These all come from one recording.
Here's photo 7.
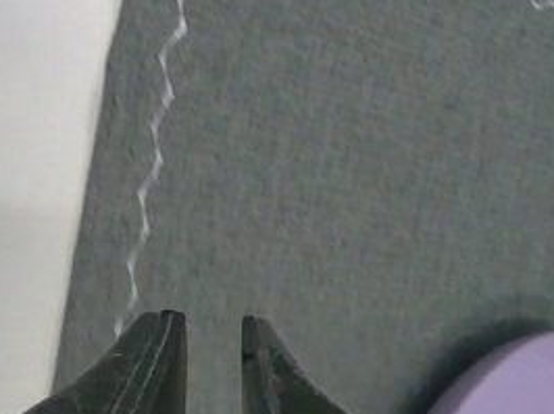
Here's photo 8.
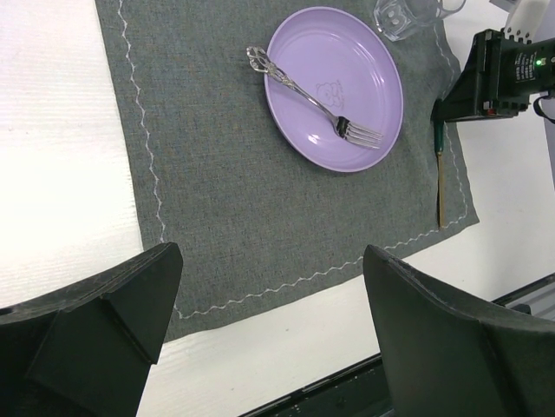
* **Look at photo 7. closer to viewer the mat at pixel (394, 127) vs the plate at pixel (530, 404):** The mat.
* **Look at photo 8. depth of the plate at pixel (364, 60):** 449 mm.
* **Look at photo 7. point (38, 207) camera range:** 239 mm.
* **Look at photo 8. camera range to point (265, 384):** 369 mm.
